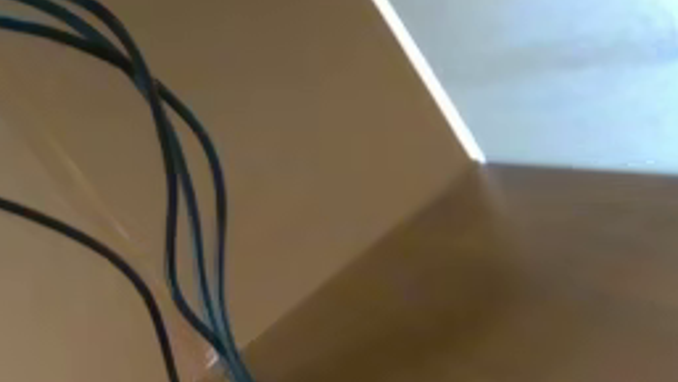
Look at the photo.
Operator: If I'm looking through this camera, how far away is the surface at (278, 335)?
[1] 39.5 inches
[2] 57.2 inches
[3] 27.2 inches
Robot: [1]
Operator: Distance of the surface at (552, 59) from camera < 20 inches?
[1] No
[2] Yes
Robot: [1]
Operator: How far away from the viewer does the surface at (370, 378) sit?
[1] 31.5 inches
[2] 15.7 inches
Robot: [1]
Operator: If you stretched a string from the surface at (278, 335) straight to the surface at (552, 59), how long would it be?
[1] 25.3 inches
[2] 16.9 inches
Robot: [2]
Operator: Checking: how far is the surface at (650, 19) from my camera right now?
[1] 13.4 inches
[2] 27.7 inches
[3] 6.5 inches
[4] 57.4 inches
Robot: [2]
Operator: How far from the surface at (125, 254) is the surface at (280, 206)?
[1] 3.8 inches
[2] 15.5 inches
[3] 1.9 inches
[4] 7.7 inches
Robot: [4]
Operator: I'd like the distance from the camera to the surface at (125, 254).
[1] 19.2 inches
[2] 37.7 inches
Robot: [2]
